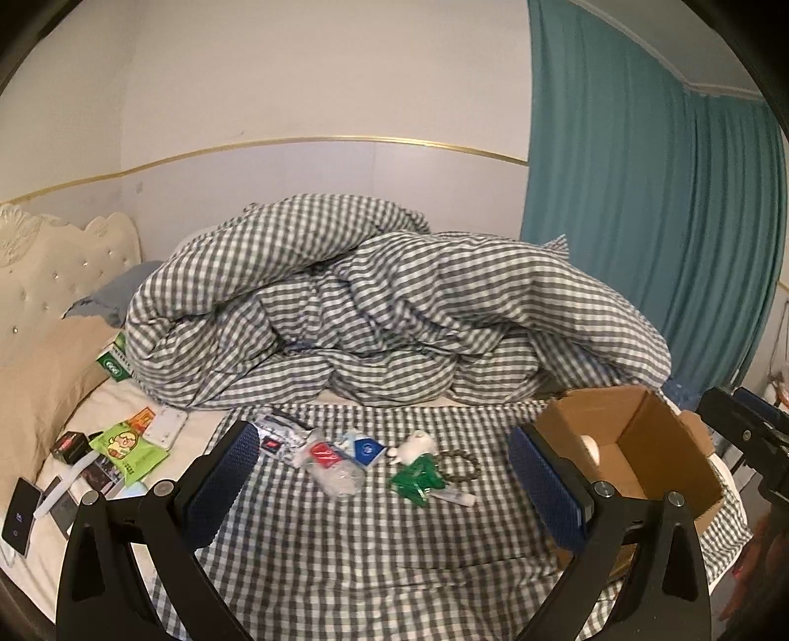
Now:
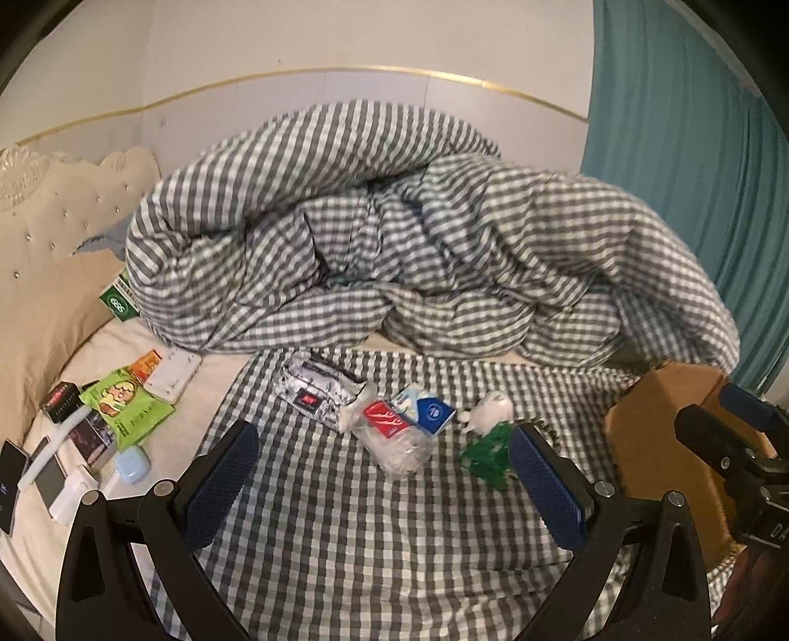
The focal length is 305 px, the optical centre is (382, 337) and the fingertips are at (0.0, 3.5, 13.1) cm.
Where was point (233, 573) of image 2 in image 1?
[217, 571]
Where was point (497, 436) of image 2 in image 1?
[417, 466]
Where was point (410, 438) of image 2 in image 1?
[346, 469]
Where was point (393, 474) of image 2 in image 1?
[335, 497]
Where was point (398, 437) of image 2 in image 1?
[335, 468]
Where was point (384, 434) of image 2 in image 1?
[324, 465]
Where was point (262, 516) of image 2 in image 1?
[239, 530]
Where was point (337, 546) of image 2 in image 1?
[294, 549]
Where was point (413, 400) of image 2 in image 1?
[351, 441]
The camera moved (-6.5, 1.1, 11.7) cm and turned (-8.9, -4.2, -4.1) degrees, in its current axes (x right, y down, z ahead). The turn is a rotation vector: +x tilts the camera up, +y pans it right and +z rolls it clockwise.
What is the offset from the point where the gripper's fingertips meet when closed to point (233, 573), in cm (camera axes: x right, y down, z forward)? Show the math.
Same point in image 1: (217, 571)
Lens distortion: too large to triangulate
Depth by eye: about 20.4 cm
Right of the camera: about -14.7 cm
Down from the camera: about 23.2 cm
Offset = (right, down, depth) - fingertips = (-14.7, 23.2, 20.4) - (0.0, 3.5, 13.1) = (-14.7, 19.7, 7.3) cm
If I closed now, would that point be between the fingertips? no
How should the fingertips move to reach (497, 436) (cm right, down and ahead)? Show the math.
Same point in image 1: (417, 466)
Lens distortion: too large to triangulate
Depth by eye: about 34.2 cm
Right of the camera: about 14.1 cm
Down from the camera: about 12.1 cm
Offset = (right, down, depth) - fingertips = (14.1, 12.1, 34.2) - (0.0, 3.5, 13.1) = (14.1, 8.6, 21.1) cm
If I closed now, would that point be between the fingertips? no
